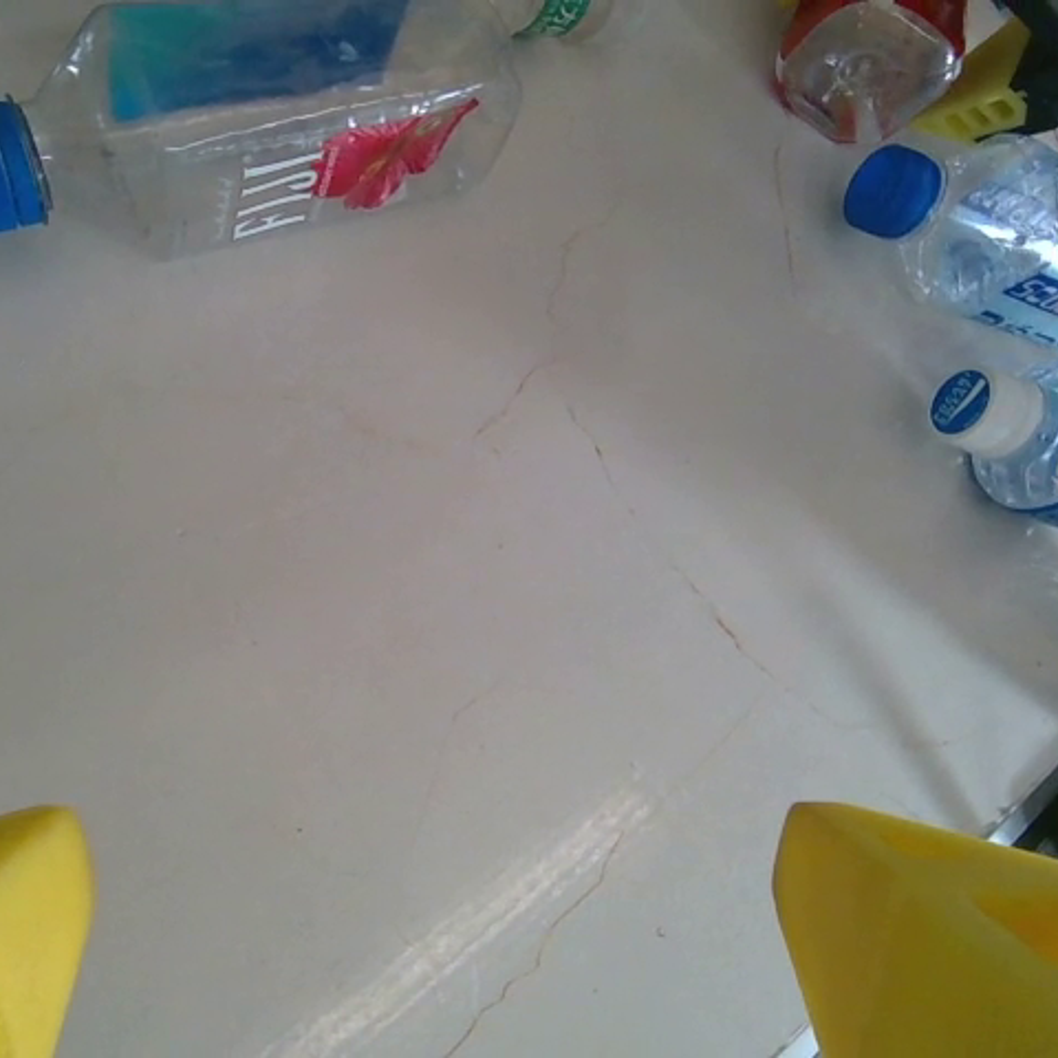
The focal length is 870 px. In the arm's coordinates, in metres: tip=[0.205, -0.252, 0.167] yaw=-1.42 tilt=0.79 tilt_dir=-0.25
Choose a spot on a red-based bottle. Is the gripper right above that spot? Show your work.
Red-based bottle: at (869, 54)
Spot straight below the gripper: (227, 802)
Error right in the image ~ 0.219 m
Error up in the image ~ 0.264 m
Image right, in the arm's axes = (cos(yaw), sin(yaw)) = (cos(-1.42), sin(-1.42)) = (0.150, -0.989)
Image up, in the arm's axes = (-sin(yaw), cos(yaw)) = (0.989, 0.150)
Move = error right * image right + error up * image up = 0.219 * (0.150, -0.989) + 0.264 * (0.989, 0.150) = (0.294, -0.177) m
Target = tip + move = (0.205, -0.252) + (0.294, -0.177) = (0.499, -0.429) m
Distance to move = sqrt(0.294**2 + (-0.177)**2) = 0.343 m
Lined up (within 0.02 m)? 0.343 >= 0.02, so no
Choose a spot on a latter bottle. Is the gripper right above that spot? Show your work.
Latter bottle: at (265, 133)
Spot straight below the gripper: (227, 802)
Error right in the image ~ -0.005 m, after correcting for the viewing angle (in raw pixels, the point is right of the landing spot)
Error up in the image ~ 0.166 m
Image right, in the arm's axes = (cos(yaw), sin(yaw)) = (cos(-1.42), sin(-1.42)) = (0.150, -0.989)
Image up, in the arm's axes = (-sin(yaw), cos(yaw)) = (0.989, 0.150)
Move = error right * image right + error up * image up = -0.005 * (0.150, -0.989) + 0.166 * (0.989, 0.150) = (0.163, 0.030) m
Target = tip + move = (0.205, -0.252) + (0.163, 0.030) = (0.368, -0.222) m
Distance to move = sqrt(0.163**2 + 0.030**2) = 0.166 m
Lined up (within 0.02 m)? 0.166 >= 0.02, so no
